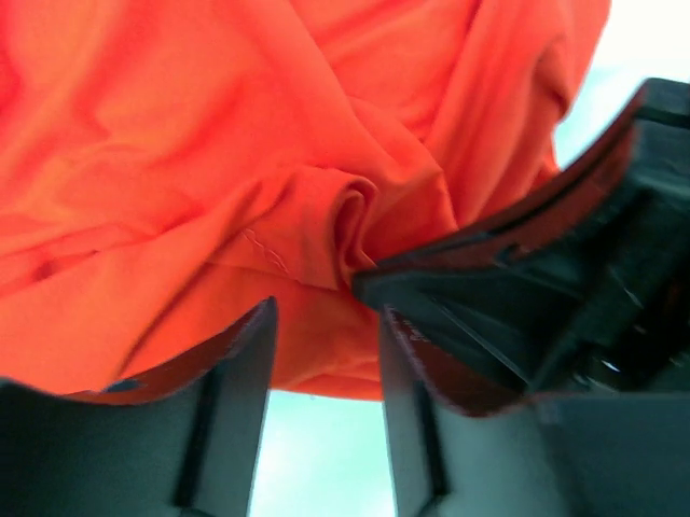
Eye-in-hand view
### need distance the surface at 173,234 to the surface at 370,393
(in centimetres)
Roughly 12.9 centimetres in a straight line.

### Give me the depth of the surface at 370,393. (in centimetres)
Close to 22.3 centimetres.

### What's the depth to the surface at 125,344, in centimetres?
Depth: 15.3 centimetres.

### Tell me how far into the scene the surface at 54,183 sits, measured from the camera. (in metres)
Close to 0.162 metres.

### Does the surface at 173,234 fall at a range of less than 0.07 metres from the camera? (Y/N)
N

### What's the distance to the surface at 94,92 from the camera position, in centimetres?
Maybe 16.4 centimetres.

